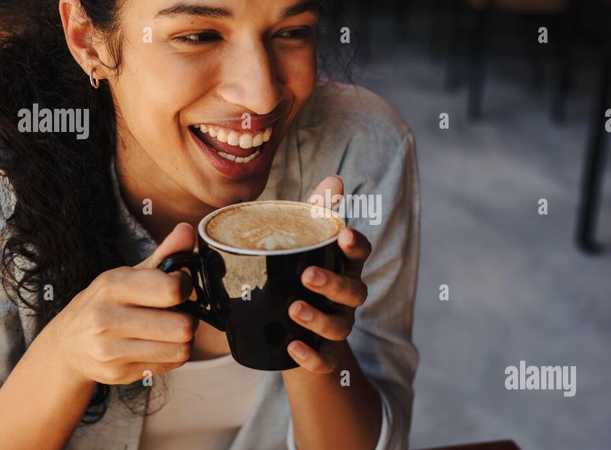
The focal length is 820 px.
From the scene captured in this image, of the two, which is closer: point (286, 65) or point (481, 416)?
point (286, 65)

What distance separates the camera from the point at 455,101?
137 inches

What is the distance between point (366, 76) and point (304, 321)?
39 cm

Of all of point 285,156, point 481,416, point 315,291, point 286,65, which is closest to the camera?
point 315,291

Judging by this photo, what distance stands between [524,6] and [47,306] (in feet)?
9.96

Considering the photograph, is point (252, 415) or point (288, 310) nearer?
point (288, 310)

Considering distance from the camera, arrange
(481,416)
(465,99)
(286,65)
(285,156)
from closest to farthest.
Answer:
(286,65) < (285,156) < (481,416) < (465,99)

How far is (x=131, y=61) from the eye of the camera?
1.77 feet

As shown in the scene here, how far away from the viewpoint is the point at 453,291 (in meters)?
2.07

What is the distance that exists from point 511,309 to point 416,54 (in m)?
2.47

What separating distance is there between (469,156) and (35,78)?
8.02 ft

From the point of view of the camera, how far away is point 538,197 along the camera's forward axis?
2634 millimetres

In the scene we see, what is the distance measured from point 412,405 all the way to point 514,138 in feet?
8.34

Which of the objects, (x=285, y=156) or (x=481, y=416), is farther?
(x=481, y=416)

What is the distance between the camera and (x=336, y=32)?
66 cm

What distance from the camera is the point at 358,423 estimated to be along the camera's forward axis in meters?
0.66

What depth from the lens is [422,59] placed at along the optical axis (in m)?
4.15

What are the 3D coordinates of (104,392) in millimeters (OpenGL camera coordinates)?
(-146, -122, -602)

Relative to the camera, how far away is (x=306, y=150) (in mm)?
657

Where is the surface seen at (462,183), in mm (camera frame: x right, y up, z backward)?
(511, 134, -2656)

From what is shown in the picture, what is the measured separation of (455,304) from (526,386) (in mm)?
317

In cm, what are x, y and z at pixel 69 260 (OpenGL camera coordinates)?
(-16, -2, -55)

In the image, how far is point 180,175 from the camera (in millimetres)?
561
